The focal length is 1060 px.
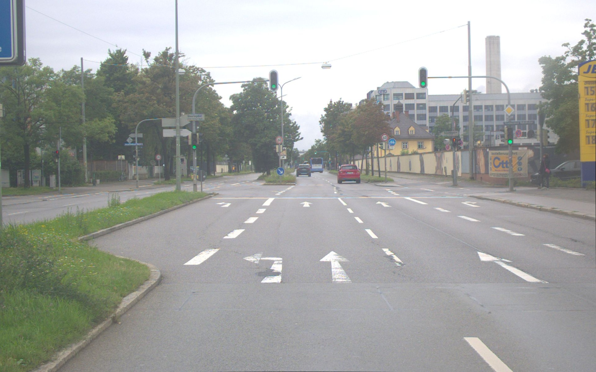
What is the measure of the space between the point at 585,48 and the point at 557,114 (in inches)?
143

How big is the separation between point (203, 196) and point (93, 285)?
3360cm

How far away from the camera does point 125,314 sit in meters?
10.2

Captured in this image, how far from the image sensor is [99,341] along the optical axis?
29.0 feet

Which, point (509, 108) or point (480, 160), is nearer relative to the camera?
point (509, 108)

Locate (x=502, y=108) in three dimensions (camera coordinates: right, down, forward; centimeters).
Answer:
(1012, -362, 5208)

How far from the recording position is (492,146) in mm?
70572

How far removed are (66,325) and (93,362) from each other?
23.1 inches

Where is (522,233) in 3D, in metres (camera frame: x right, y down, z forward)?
(5.00, 1.13, 23.48)

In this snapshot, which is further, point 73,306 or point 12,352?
point 73,306

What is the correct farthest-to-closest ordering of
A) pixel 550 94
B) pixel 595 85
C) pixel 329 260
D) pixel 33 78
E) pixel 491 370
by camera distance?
pixel 550 94, pixel 595 85, pixel 329 260, pixel 33 78, pixel 491 370

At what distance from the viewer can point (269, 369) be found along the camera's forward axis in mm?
7980

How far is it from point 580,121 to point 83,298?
45.0 meters

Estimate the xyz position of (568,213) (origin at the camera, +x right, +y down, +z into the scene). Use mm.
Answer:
(8162, 934, 31876)

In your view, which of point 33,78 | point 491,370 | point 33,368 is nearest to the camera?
point 33,368

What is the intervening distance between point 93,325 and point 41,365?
4.98ft

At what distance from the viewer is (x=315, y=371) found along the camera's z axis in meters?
8.06

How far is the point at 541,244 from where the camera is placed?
67.5 feet

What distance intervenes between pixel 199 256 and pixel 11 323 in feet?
29.8

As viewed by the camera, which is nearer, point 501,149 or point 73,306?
point 73,306

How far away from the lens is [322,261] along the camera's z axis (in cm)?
1693

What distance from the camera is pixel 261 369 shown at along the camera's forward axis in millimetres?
8031

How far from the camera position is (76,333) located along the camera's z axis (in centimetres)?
883
